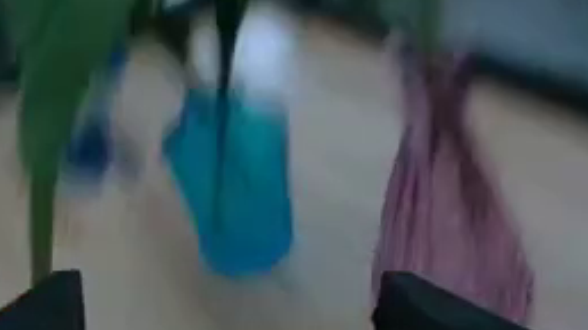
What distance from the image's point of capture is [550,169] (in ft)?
1.461

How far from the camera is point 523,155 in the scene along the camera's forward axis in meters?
0.460

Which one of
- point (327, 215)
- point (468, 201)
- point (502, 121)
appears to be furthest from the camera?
point (502, 121)

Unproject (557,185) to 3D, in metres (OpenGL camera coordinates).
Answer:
(0.140, -0.011, -0.432)

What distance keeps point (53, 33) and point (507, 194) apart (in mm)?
318

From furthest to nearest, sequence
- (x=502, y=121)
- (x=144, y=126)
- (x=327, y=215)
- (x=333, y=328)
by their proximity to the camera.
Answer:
1. (x=144, y=126)
2. (x=502, y=121)
3. (x=327, y=215)
4. (x=333, y=328)

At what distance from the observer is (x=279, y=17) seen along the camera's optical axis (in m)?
0.726

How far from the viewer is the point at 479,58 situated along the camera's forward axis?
0.563m

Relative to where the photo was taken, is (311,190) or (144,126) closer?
(311,190)

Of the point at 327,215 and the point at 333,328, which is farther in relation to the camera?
the point at 327,215

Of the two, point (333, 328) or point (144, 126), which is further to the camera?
point (144, 126)

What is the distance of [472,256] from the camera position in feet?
1.001

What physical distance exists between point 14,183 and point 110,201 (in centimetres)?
9.5

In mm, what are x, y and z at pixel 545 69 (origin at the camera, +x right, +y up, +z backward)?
(164, 64, -530)

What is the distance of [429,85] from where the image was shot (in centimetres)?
28.3

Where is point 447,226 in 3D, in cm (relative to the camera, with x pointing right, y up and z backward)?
(5.8, -2.4, -30.3)

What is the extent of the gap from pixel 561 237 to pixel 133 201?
25.3 cm

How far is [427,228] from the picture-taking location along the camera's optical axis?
309 mm

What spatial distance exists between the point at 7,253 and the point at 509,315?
299 mm

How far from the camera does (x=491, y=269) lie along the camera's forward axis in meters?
0.309

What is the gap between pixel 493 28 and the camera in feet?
8.399

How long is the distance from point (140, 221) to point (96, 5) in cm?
30.4

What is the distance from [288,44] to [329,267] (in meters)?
0.310
